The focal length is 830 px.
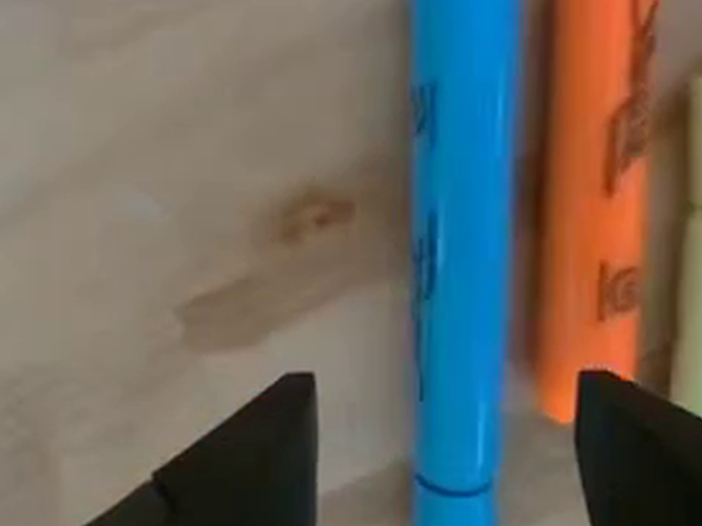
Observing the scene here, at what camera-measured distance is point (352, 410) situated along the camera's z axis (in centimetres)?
16.9

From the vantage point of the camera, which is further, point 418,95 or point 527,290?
point 527,290

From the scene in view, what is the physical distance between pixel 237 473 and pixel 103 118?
0.307 feet

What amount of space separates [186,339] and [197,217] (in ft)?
0.08

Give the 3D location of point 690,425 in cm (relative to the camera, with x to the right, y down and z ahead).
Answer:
(3.6, 1.7, 8.6)

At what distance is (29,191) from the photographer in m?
0.15

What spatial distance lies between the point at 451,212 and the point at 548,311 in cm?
3.0

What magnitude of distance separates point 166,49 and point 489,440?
0.09 meters

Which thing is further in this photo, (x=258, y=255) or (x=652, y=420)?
(x=258, y=255)

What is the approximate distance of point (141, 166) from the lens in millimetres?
153

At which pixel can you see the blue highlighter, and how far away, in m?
(461, 275), 0.147 m

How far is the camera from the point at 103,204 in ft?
0.51

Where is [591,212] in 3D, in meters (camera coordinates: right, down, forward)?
(0.043, -0.009, 0.147)

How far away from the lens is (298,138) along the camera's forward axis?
15.4 centimetres

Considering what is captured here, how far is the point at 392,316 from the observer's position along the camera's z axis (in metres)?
0.16

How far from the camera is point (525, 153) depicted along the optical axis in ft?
0.51

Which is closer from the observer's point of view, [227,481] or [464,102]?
[227,481]

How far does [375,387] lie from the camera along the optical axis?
6.64 inches
